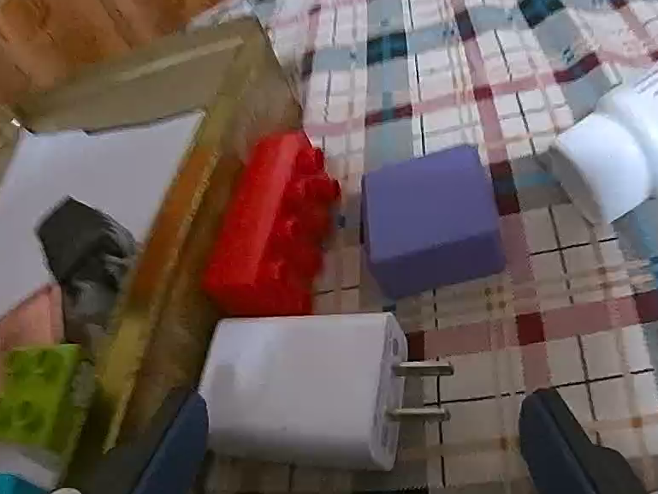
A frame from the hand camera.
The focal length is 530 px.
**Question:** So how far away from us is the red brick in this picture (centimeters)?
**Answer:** 15.2 cm

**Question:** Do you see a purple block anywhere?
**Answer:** Yes

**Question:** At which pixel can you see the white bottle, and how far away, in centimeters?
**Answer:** (655,138), 12.3 cm

